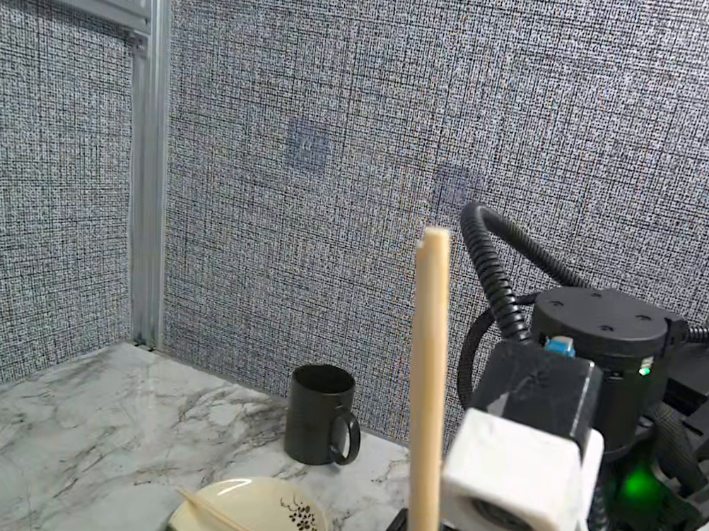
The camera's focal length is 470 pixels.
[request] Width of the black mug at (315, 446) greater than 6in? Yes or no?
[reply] no
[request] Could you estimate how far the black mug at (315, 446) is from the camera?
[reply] 58.0cm
